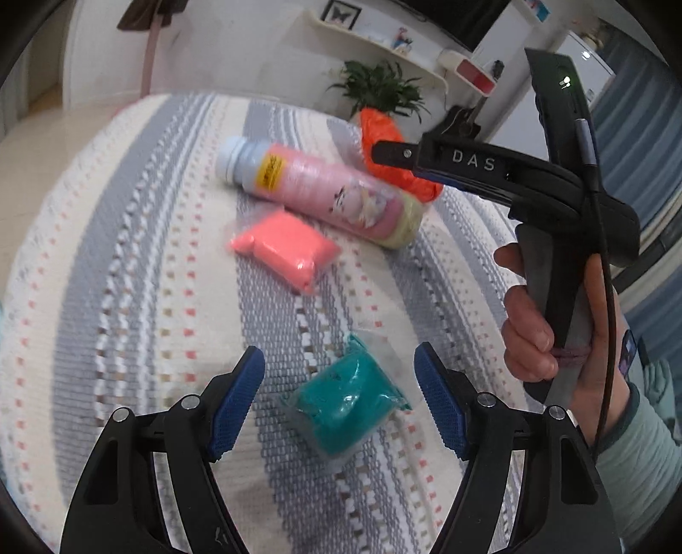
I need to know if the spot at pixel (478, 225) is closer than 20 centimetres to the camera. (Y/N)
N
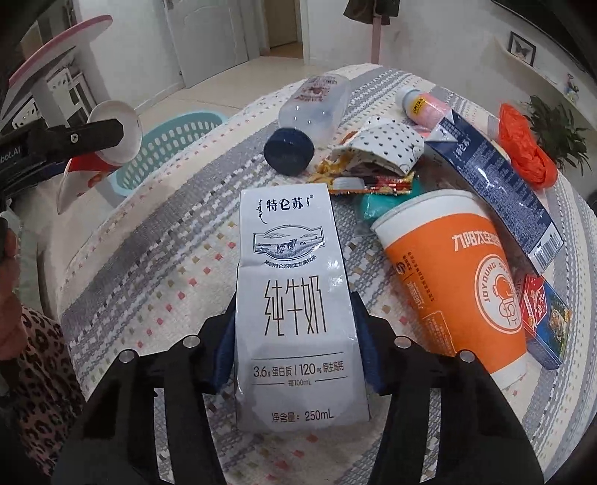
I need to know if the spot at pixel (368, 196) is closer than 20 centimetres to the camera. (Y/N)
Y
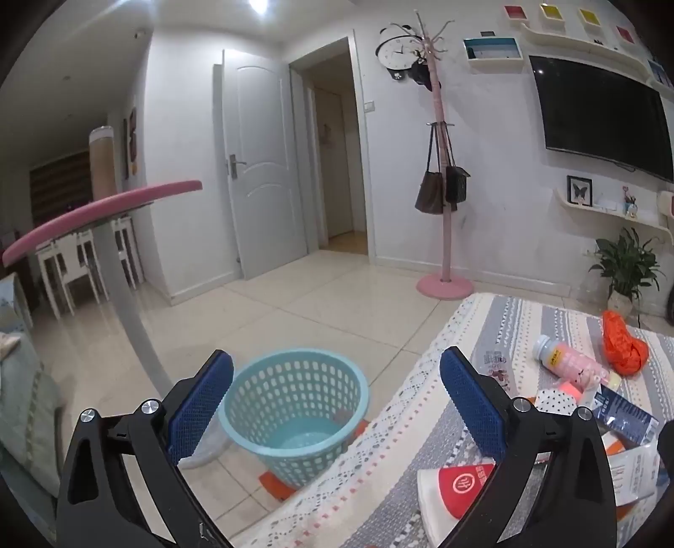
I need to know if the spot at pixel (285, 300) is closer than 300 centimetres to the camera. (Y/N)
Y
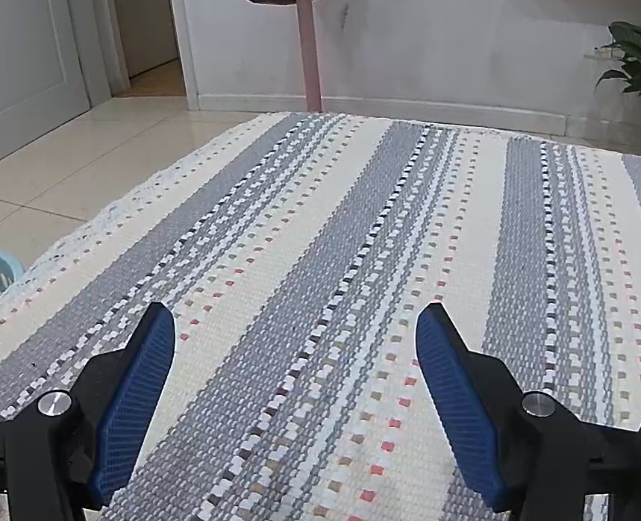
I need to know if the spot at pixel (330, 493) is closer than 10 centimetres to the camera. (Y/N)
N
